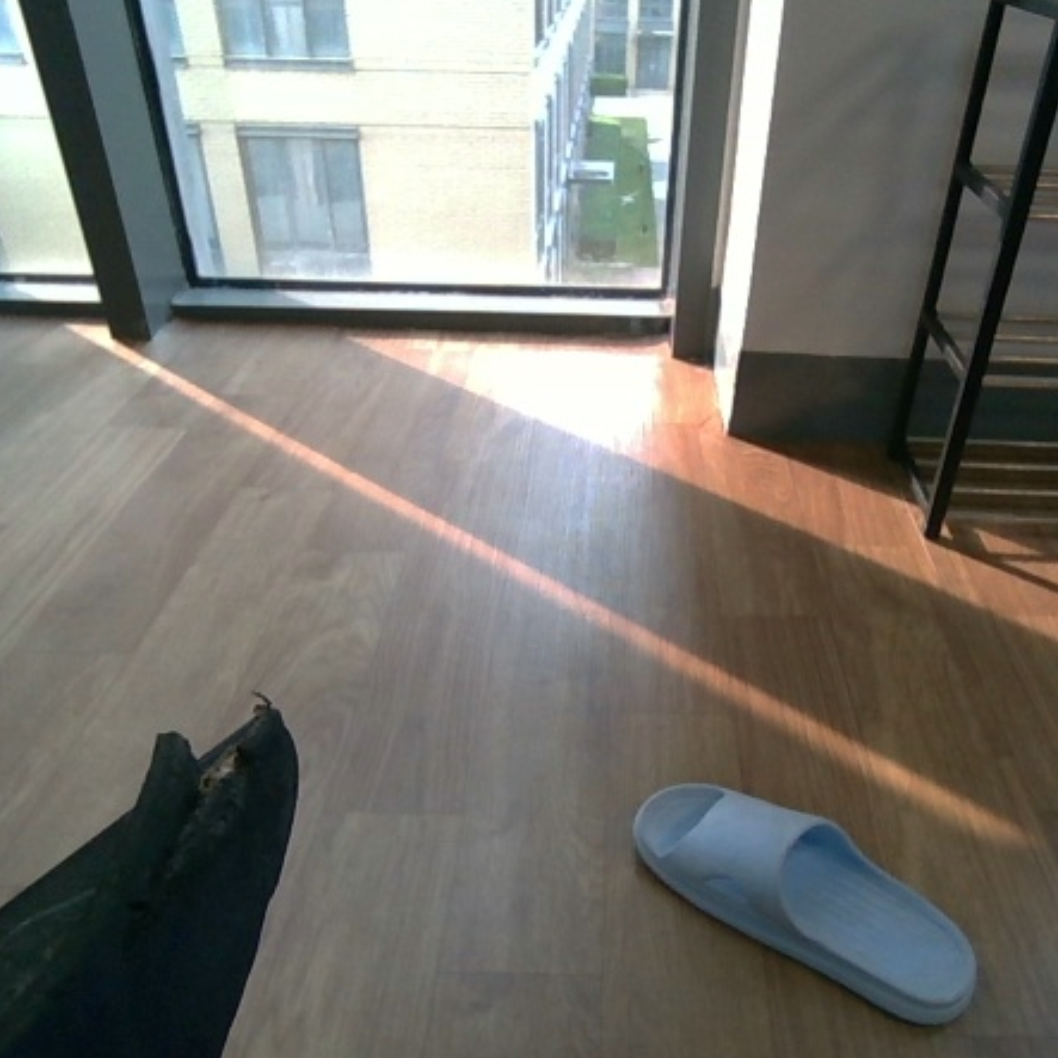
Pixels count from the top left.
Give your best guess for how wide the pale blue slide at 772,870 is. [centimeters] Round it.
9 centimeters
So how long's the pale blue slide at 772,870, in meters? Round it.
0.23 meters
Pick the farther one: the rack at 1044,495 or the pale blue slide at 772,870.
the rack
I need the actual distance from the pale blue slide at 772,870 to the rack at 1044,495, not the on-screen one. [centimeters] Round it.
68 centimeters
